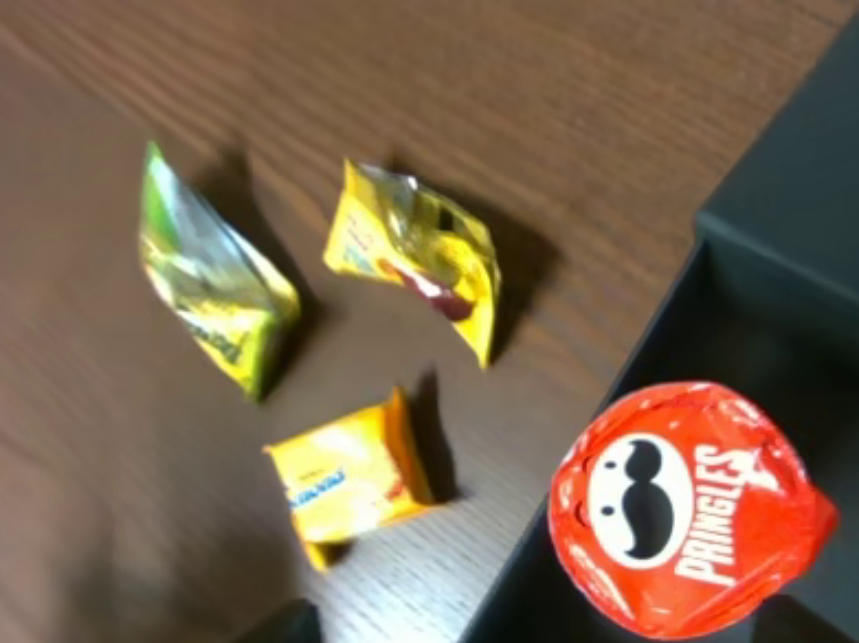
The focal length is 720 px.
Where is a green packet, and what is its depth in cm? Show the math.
Pixel: (218, 284)
Opposite edges: (169, 305), (240, 236)
Size in pixels = sqrt((240 - 169)^2 + (305 - 236)^2) = 99 px
True size: about 4.7 cm
Depth = focal length * true size / size in pixels = 720 * 4.7 / 99 = 34.2 cm
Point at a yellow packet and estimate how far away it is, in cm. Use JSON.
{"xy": [409, 242], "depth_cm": 30.9}
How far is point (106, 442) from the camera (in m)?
0.37
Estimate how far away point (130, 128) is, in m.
0.39
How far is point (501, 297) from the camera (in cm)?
32.4
